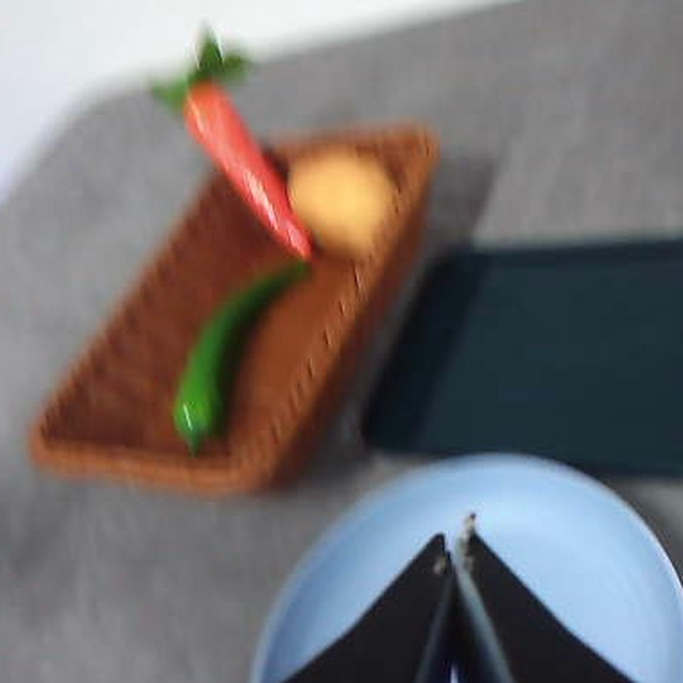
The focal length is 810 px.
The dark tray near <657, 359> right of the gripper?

Yes.

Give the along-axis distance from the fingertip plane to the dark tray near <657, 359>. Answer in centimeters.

29.2

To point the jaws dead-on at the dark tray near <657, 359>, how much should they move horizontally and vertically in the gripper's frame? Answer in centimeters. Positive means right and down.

(10.4, 6.0)

